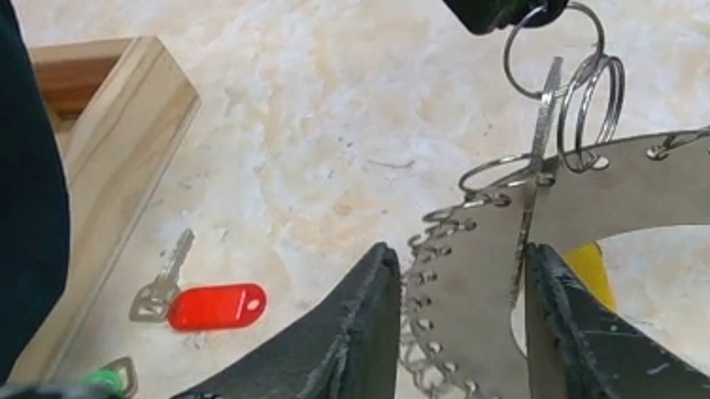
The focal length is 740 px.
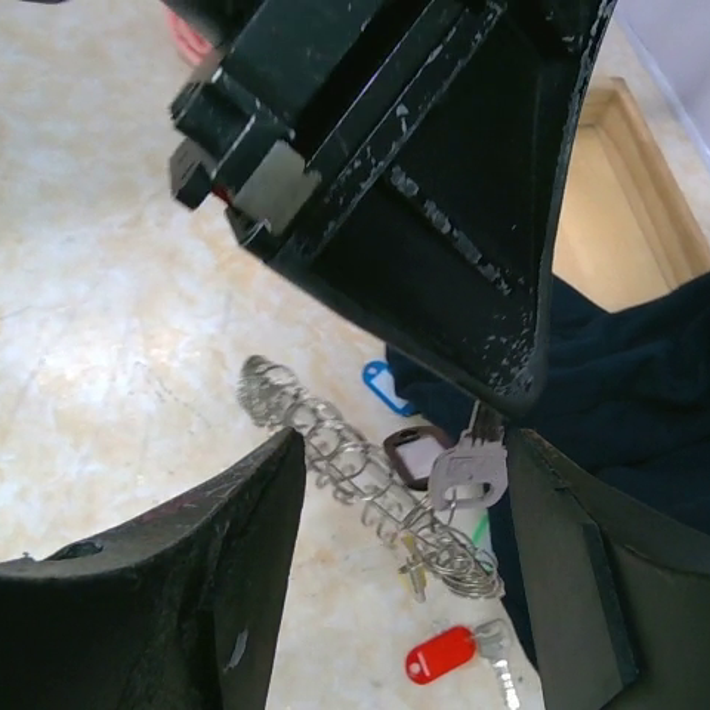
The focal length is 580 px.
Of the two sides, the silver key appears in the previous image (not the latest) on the left.
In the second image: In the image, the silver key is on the right.
